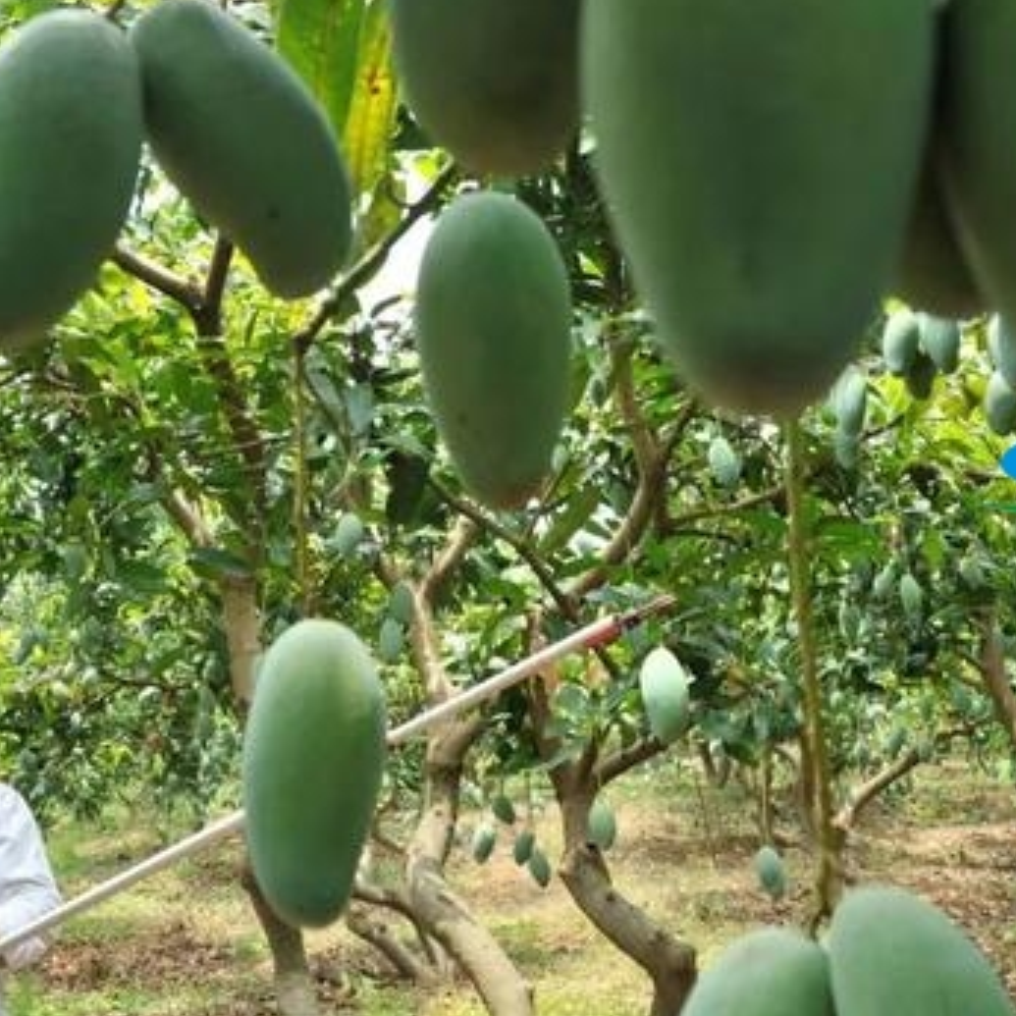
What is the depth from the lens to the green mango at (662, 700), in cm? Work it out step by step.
Opposite edges: (663, 646), (663, 743)
Physical span across the view: about 15.2 cm
Span in pixels = 743 - 646 = 97 px
Focal length: about 1650 px
Distance from the camera = focal length * physical span / span in pixels = 1650 * 15.2 / 97 = 258.6 cm
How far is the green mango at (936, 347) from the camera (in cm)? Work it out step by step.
Opposite edges: (939, 317), (940, 373)
Physical span across the view: about 7.0 cm
Span in pixels = sqrt((940 - 939)^2 + (373 - 317)^2) = 56 px
Distance from the camera = focal length * physical span / span in pixels = 1650 * 7.0 / 56 = 206.2 cm
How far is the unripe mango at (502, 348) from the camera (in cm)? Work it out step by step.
Opposite edges: (494, 191), (492, 509)
Physical span across the view: about 12.1 cm
Span in pixels = sqrt((494 - 492)^2 + (509 - 191)^2) = 318 px
Distance from the camera = focal length * physical span / span in pixels = 1650 * 12.1 / 318 = 62.8 cm
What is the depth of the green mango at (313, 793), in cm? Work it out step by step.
Opposite edges: (335, 621), (286, 923)
Physical span across the view: about 14.4 cm
Span in pixels = sqrt((335 - 286)^2 + (923 - 621)^2) = 306 px
Distance from the camera = focal length * physical span / span in pixels = 1650 * 14.4 / 306 = 77.6 cm
